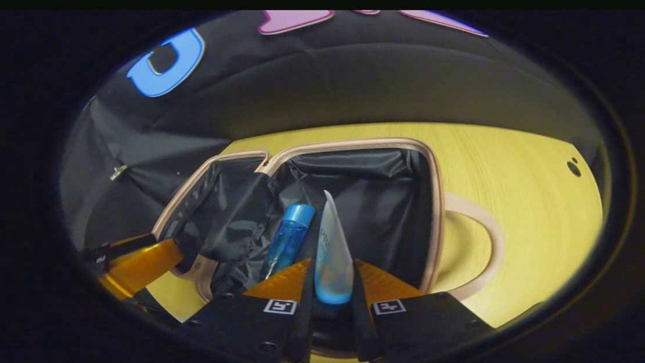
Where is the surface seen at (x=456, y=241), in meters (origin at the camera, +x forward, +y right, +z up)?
(0.142, 0.155, -0.073)

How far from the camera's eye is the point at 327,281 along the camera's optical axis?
0.09 metres

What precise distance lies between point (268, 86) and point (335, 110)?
16.0 cm

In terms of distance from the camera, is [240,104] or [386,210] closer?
[386,210]

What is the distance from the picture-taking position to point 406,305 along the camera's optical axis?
0.05 m

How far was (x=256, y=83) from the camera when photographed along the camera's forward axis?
0.28 metres

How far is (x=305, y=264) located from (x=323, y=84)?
321 millimetres

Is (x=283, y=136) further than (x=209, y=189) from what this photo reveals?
Yes

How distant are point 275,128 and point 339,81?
0.24 metres

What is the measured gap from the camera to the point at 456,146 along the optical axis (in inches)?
9.57

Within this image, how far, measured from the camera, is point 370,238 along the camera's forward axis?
188 millimetres

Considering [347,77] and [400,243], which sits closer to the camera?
[400,243]

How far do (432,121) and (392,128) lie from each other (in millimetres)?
103

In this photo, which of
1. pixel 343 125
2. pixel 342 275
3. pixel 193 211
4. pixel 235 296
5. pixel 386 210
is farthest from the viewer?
pixel 343 125

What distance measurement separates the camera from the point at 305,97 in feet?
1.04

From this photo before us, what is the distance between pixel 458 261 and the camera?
125mm

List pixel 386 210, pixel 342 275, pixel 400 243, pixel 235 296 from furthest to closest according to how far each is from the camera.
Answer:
pixel 386 210 → pixel 400 243 → pixel 342 275 → pixel 235 296

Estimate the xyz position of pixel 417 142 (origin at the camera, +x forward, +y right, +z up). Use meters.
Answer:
(0.194, 0.120, 0.061)

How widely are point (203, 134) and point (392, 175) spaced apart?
595mm

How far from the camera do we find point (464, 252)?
128 millimetres

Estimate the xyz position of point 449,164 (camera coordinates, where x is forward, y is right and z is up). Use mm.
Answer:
(224, 202, 39)

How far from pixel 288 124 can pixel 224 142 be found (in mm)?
273

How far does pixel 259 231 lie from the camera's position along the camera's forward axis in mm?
229
